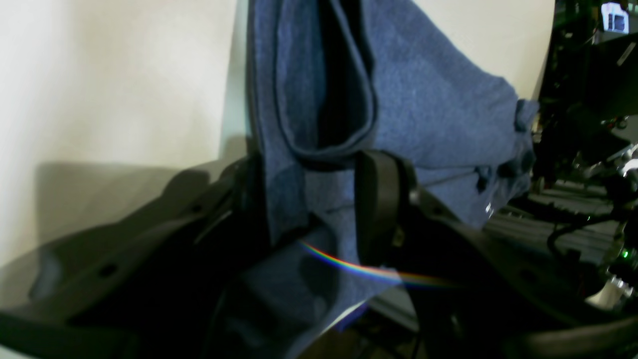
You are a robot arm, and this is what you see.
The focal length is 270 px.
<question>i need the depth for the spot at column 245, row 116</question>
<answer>12.0 centimeters</answer>
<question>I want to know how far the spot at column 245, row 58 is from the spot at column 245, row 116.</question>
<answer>2.5 centimeters</answer>
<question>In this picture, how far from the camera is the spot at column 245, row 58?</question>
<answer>11.7 centimeters</answer>
